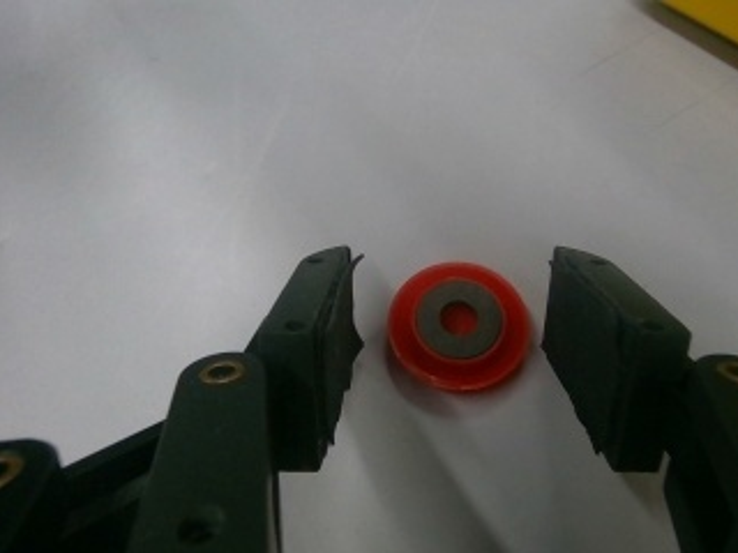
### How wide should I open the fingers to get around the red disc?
2.8 cm wide.

